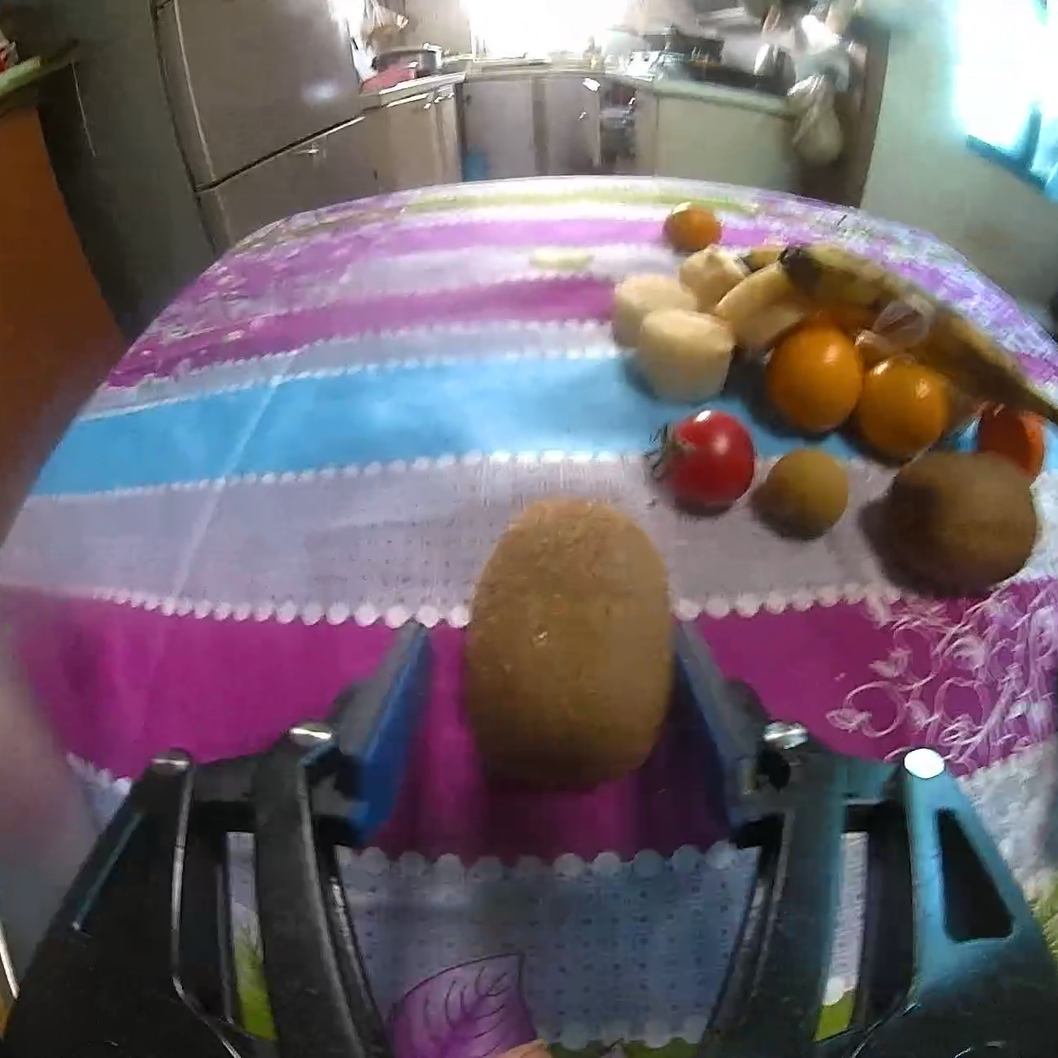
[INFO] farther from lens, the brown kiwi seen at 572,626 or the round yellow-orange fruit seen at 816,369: the round yellow-orange fruit
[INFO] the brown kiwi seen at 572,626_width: 1.7 inches
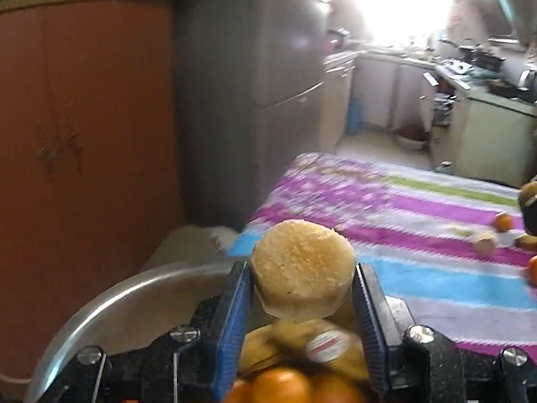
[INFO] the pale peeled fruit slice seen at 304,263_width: 1.4 inches
